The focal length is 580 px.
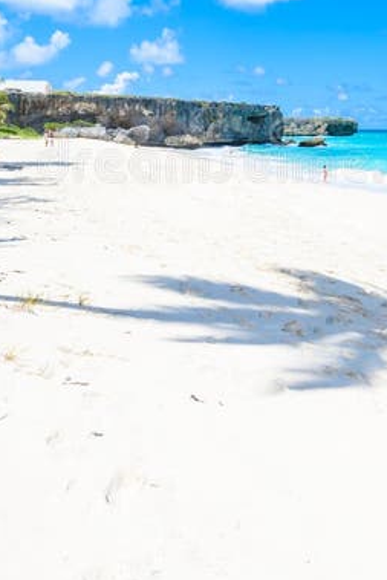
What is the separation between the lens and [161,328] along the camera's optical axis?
525cm

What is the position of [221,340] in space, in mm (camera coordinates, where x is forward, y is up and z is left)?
(5114, -386, -236)

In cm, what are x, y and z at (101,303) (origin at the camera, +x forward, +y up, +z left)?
(570, -9, 87)

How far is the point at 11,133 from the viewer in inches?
2127

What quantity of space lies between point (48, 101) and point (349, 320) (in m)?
67.3

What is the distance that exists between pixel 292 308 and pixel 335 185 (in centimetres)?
2032

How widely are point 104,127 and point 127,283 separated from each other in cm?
6507

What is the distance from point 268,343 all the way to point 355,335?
3.27 ft

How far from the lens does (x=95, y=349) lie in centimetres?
461

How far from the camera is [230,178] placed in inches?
907

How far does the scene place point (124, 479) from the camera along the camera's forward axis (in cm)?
324

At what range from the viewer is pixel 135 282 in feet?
21.3

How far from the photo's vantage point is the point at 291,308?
6.23m

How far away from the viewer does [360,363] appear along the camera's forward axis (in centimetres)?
500

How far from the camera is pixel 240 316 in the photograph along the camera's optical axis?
5801mm

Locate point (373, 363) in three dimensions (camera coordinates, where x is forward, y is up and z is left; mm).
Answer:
(5042, -569, -1504)
